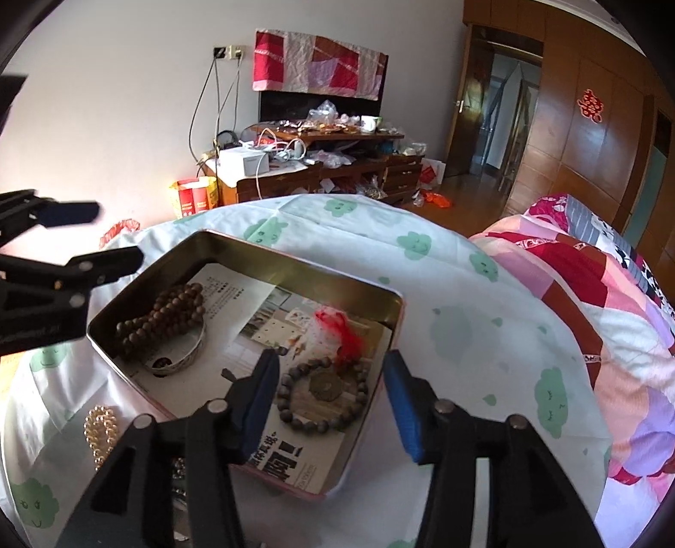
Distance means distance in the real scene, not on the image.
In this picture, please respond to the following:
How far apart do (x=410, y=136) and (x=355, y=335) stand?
8.077 ft

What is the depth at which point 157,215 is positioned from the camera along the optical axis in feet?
3.976

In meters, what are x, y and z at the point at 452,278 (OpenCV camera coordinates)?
(0.131, 0.003, 0.281)

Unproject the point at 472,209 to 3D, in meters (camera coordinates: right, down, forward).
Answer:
(1.331, -0.649, 2.299)

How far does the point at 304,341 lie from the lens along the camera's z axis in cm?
20.2

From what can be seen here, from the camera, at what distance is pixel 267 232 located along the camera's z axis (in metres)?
0.311

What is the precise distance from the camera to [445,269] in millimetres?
291

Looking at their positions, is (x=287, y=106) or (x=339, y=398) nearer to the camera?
(x=339, y=398)

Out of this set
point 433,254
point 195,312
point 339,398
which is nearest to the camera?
point 339,398

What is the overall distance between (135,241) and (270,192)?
915 mm

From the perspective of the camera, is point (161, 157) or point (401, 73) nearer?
point (161, 157)

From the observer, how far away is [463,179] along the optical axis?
10.328ft

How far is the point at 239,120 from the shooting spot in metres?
1.216

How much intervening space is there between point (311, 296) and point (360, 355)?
0.071 meters

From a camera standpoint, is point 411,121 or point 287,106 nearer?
point 287,106

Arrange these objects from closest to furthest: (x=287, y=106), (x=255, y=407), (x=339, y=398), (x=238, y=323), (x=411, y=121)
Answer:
1. (x=255, y=407)
2. (x=339, y=398)
3. (x=238, y=323)
4. (x=287, y=106)
5. (x=411, y=121)

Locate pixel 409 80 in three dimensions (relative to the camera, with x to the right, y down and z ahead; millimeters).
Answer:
(626, -1660, 1737)

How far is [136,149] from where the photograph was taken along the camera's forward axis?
3.038 feet

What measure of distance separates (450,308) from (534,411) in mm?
135

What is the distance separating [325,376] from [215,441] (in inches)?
4.98

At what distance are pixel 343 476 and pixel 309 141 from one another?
1.301 meters

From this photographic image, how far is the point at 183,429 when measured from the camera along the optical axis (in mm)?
63

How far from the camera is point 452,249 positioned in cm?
32.6
